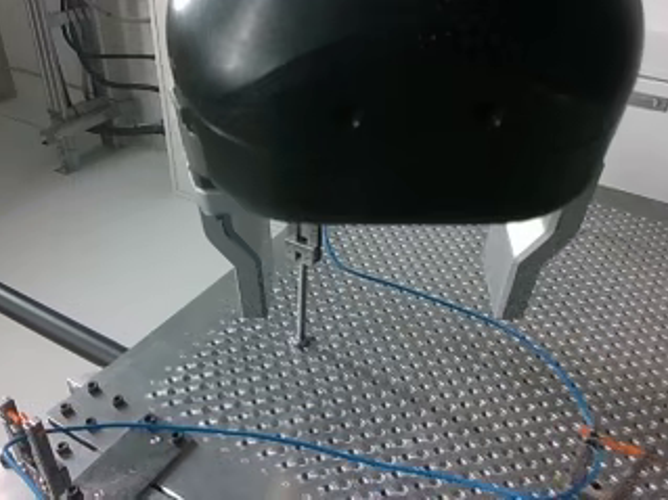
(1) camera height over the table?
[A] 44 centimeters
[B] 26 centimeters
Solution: [A]
